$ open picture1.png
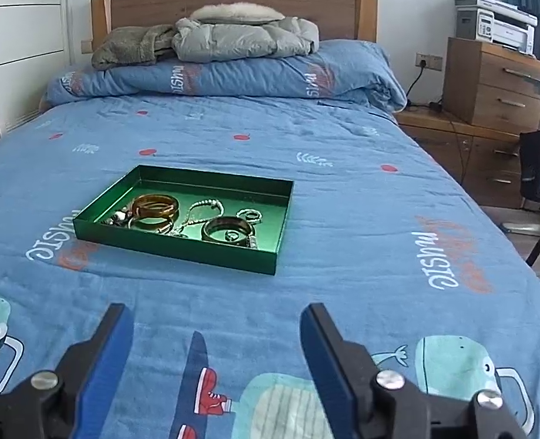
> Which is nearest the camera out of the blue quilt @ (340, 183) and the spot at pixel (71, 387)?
The spot at pixel (71, 387).
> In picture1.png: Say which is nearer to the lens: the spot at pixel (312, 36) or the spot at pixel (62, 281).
The spot at pixel (62, 281).
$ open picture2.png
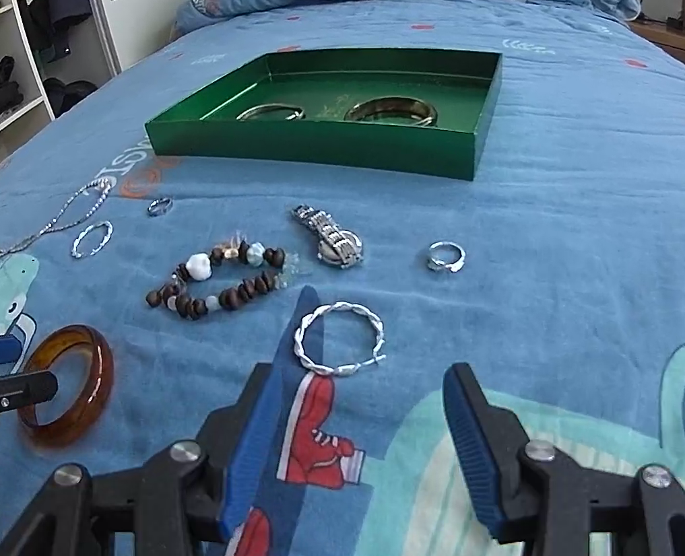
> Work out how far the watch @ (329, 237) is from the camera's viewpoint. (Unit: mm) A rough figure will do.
219 mm.
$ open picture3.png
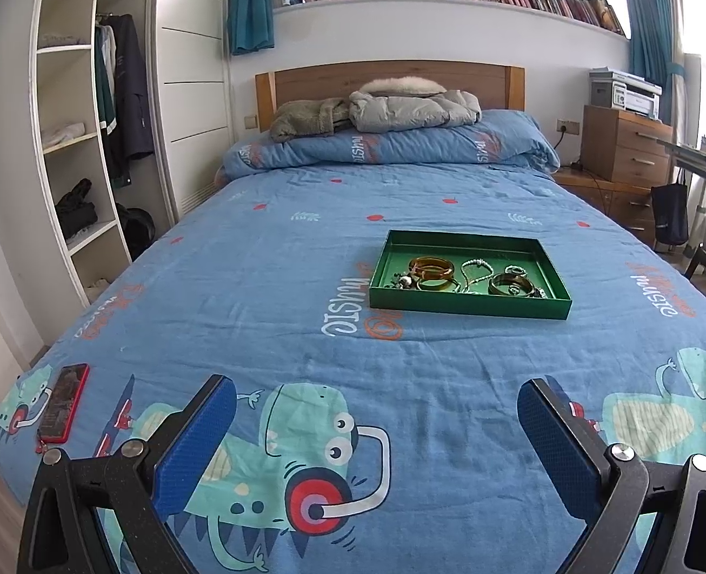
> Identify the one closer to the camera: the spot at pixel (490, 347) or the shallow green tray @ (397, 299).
The spot at pixel (490, 347).
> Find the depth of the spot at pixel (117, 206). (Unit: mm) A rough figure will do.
1219 mm.
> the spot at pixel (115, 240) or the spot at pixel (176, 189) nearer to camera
The spot at pixel (115, 240).
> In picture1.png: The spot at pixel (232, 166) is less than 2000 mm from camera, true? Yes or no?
Yes.
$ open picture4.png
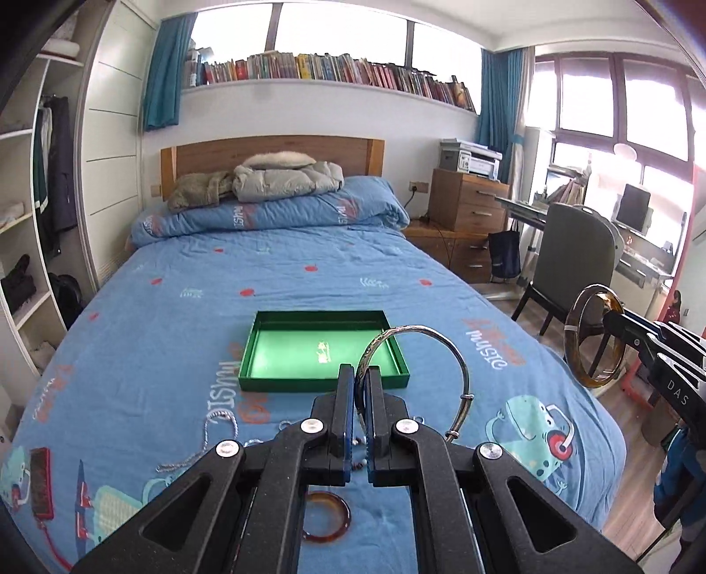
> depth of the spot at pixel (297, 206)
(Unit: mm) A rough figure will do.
1318 mm.
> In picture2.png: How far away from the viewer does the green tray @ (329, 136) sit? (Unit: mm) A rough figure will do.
276 mm.
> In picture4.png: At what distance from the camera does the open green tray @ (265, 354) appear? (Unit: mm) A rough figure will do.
520 mm.
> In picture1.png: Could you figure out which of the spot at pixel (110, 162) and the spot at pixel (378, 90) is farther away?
The spot at pixel (378, 90).
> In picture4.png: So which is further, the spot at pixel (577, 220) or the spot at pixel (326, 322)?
The spot at pixel (577, 220).
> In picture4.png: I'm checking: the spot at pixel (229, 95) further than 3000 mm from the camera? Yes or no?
No.
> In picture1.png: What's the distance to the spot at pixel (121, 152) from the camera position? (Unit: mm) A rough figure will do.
800 mm.
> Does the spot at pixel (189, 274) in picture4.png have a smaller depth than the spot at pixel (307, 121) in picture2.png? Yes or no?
No.
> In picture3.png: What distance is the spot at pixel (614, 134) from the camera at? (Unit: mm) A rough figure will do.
1257 mm.
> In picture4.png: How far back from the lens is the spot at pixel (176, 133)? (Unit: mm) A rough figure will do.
1271 mm.
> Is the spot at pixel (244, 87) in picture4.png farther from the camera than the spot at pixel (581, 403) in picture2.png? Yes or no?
Yes.
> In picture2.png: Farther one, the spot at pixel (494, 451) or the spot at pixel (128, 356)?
The spot at pixel (128, 356).
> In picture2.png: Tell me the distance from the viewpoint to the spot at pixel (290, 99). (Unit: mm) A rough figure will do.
406 mm.
